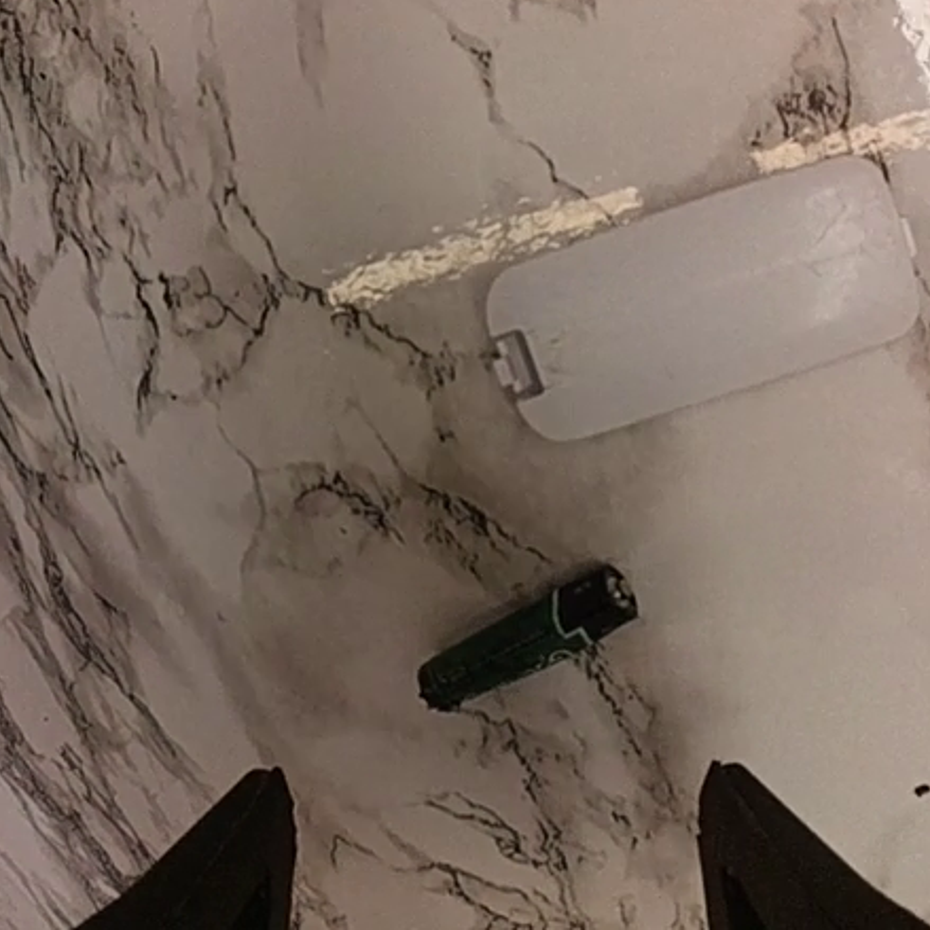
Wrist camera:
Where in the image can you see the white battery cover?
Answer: (x=708, y=295)
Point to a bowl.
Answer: I'd need a view that shows the bowl, and this one doesn't.
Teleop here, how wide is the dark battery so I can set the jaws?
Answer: Maybe 0.011 meters.
